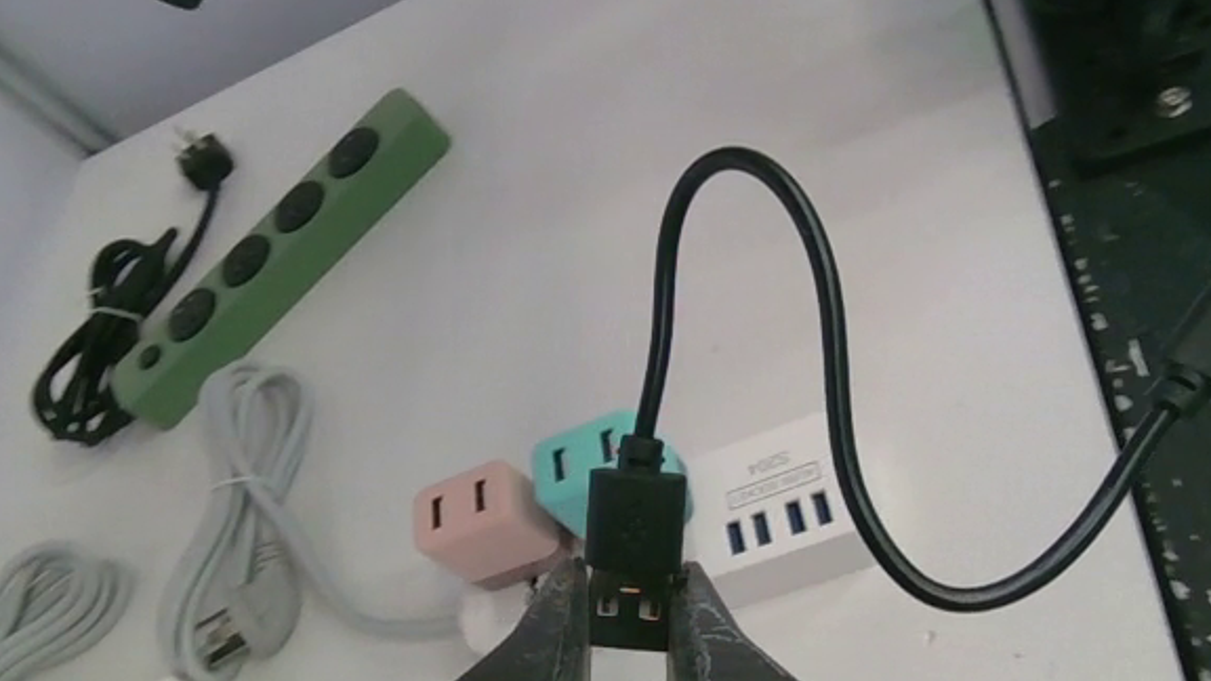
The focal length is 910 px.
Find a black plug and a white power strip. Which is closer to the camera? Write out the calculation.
Black plug: pixel (633, 490), depth ≈ 12.8 cm
White power strip: pixel (776, 543), depth ≈ 30.5 cm
Depths: 12.8 < 30.5
Answer: black plug
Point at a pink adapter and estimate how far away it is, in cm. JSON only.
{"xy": [484, 528], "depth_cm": 30.3}
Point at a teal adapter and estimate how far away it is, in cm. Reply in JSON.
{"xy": [560, 450], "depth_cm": 30.4}
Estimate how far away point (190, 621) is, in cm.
41.0
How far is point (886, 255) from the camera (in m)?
0.373
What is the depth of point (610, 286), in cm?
43.4
